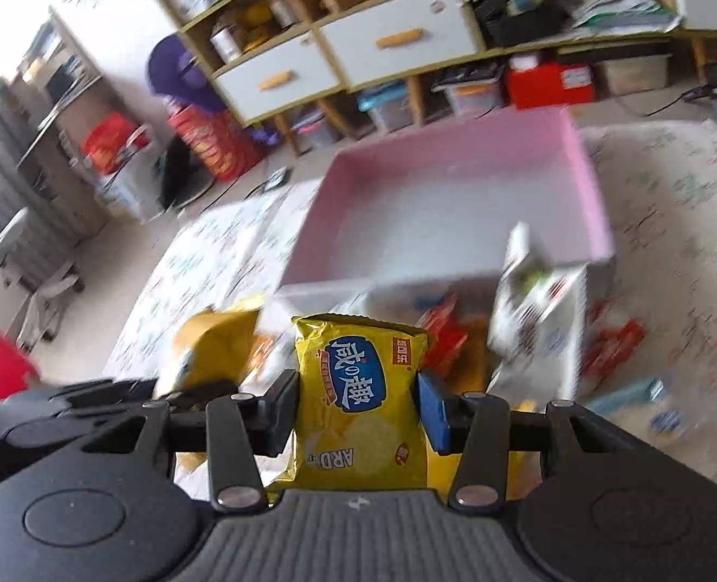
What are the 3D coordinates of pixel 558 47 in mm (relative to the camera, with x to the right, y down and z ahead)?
(493, -597, 769)

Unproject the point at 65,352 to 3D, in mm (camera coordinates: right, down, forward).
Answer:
(-1236, 263, 1365)

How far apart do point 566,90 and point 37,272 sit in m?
2.639

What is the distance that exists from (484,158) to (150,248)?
57.79 inches

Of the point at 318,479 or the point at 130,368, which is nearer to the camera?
the point at 318,479

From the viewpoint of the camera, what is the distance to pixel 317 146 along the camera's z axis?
127.8cm

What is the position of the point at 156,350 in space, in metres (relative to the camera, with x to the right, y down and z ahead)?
(-0.244, 0.072, 0.443)

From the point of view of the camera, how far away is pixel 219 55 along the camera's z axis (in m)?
1.051

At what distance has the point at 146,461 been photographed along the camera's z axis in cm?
6.2

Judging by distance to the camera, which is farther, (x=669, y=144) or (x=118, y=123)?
(x=118, y=123)

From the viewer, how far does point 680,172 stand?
0.265 metres

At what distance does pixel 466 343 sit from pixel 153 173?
5.596 feet

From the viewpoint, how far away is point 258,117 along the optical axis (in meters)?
1.164

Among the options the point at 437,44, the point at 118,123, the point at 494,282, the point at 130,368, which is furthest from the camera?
the point at 118,123

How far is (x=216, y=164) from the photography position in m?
1.409

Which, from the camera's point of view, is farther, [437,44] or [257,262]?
[437,44]

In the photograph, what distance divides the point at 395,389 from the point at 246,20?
1289mm

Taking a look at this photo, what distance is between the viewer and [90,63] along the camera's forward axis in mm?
1335

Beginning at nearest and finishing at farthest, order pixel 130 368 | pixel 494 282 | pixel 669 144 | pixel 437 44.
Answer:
1. pixel 494 282
2. pixel 669 144
3. pixel 130 368
4. pixel 437 44

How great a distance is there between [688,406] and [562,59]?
94.5 centimetres

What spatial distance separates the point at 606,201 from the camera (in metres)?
0.289

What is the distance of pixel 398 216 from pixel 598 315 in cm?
21.2

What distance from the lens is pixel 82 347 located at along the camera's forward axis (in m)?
1.313
